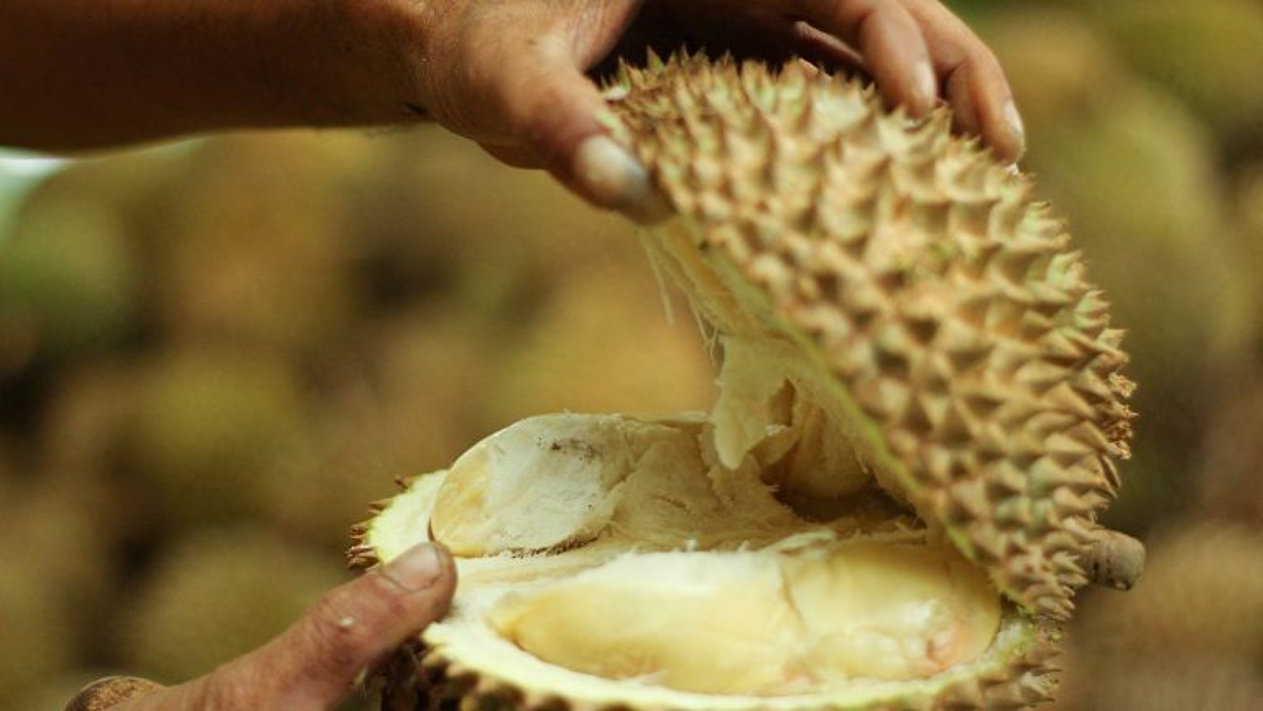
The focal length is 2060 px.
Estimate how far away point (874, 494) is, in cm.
67.1
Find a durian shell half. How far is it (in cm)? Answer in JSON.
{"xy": [898, 298], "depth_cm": 58.2}
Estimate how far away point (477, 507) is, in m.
0.68
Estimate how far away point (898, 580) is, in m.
0.61
